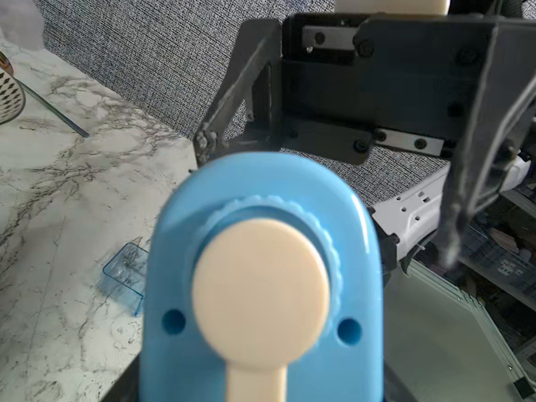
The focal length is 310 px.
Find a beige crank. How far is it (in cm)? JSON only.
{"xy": [259, 282], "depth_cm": 5.5}
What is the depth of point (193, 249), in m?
0.062
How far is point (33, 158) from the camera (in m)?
0.375
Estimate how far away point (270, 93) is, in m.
0.159
